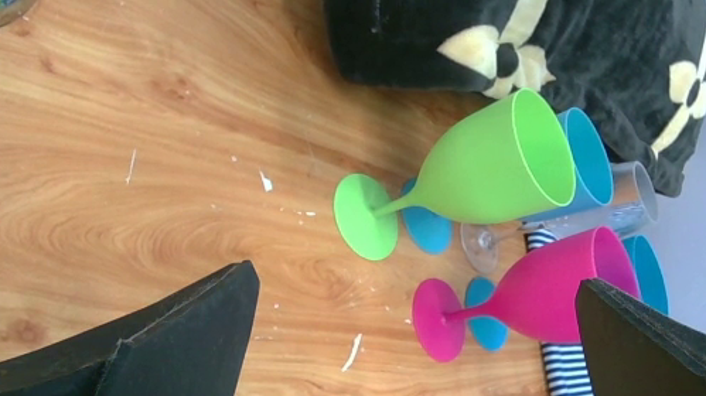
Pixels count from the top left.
<question>To drag the green cup at x=501, y=166 away from the blue cup at x=640, y=248, should I pull it leftward in the picture?</question>
<answer>Yes</answer>
<question>Which side of the blue cup at x=640, y=248, right or left from the camera's view, is nearer to the green cup at x=501, y=166 for a hand to reach in?</question>
<answer>Left</answer>
<question>After a quarter turn clockwise of the image, which of the blue cup at x=640, y=248 or the green cup at x=501, y=166 lies closer to the right edge?</question>
<answer>The green cup</answer>
